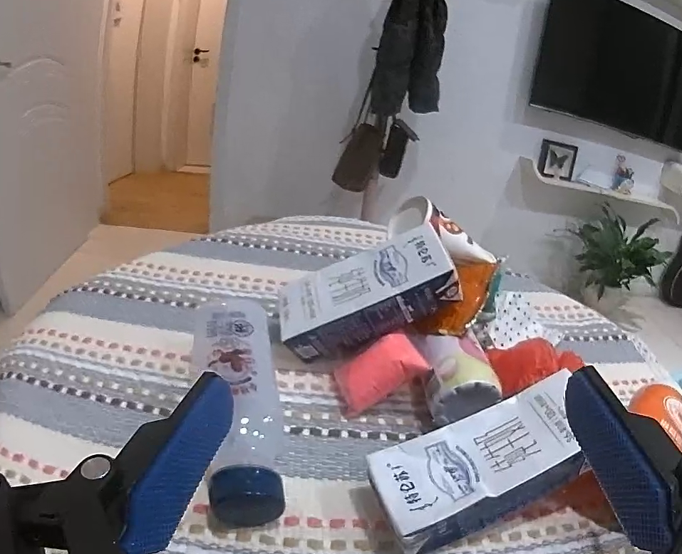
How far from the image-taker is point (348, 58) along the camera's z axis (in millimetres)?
1675

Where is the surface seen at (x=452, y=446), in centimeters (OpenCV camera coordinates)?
(5.9, 9.4, 22.4)

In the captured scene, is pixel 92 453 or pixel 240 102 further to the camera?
pixel 240 102

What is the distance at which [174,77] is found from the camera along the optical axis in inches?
117.66

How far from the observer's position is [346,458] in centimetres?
26.7

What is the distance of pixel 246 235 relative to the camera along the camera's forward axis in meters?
0.512

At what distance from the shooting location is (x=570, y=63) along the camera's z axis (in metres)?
1.574

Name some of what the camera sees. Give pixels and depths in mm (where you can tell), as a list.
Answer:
- clear bottle (241, 404)
- striped cloth (116, 325): 344 mm
- pink wad (383, 372): 295 mm
- white milk carton (471, 468): 210 mm

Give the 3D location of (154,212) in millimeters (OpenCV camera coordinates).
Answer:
(-1153, -378, 2503)

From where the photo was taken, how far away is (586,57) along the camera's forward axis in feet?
5.102

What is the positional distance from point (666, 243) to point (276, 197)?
2.171 meters

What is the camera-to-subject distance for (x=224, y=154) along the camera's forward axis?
1.885 meters

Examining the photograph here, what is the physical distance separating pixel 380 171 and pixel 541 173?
0.812m

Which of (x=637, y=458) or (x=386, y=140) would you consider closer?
(x=637, y=458)

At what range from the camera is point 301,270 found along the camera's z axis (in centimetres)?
46.1

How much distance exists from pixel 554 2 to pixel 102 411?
2044 millimetres

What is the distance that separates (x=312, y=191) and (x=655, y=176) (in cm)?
179.5

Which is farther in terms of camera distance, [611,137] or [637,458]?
[611,137]
